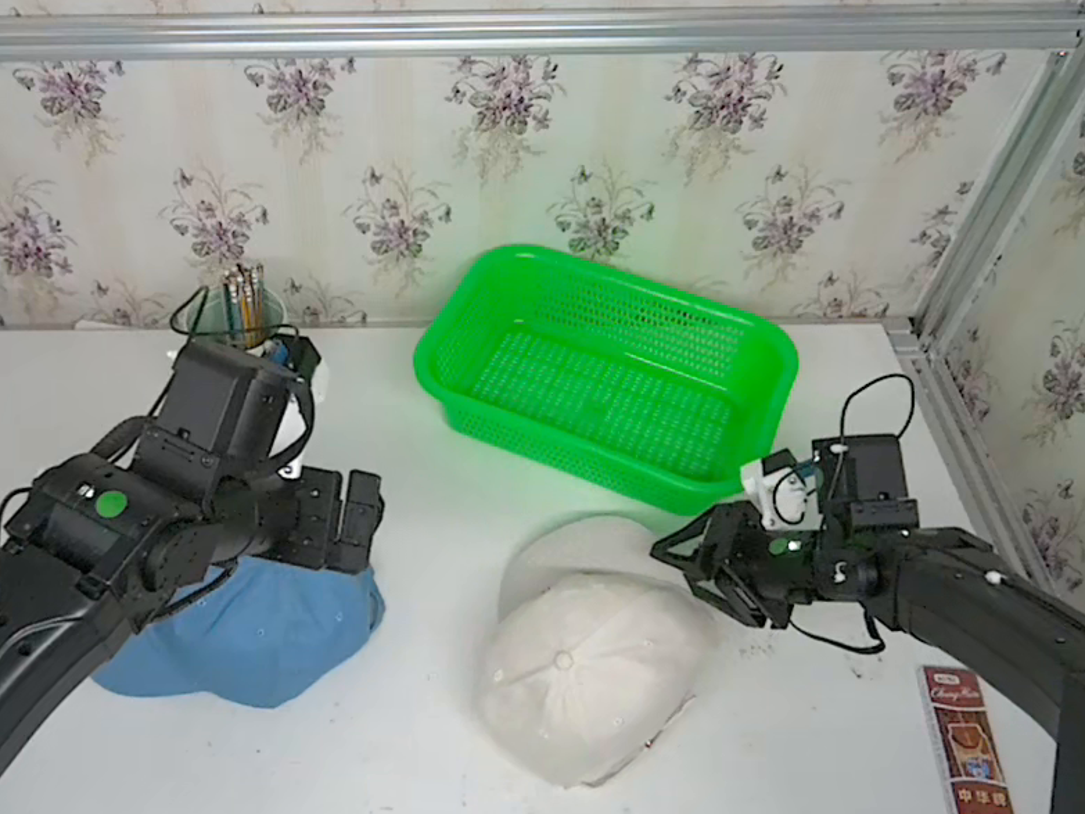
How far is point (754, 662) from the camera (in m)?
0.956
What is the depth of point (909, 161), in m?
1.108
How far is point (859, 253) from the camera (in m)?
1.205
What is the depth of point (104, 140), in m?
1.082
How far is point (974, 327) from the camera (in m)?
1.206
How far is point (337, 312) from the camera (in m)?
1.245
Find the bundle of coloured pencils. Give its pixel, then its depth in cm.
(244, 287), 102.2 cm
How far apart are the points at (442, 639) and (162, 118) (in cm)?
60.9
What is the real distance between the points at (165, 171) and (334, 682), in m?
0.581
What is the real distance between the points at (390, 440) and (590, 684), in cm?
40.1
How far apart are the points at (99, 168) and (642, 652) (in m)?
0.762
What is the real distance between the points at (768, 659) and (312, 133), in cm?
70.3
